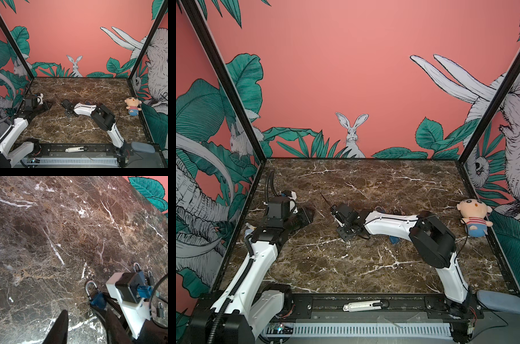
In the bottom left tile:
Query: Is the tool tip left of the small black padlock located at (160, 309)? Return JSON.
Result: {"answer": true}
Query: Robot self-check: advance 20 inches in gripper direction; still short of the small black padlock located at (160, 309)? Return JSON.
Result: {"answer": false}
